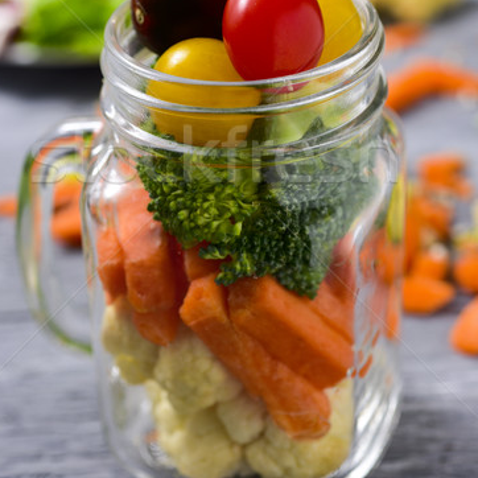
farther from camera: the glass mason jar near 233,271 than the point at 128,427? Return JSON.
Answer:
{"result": false}
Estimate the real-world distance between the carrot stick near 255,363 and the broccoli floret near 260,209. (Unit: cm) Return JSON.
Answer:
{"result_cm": 4.0}
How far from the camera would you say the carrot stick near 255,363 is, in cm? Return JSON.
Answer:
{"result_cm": 36.1}
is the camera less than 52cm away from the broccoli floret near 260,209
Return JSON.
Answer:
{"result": true}
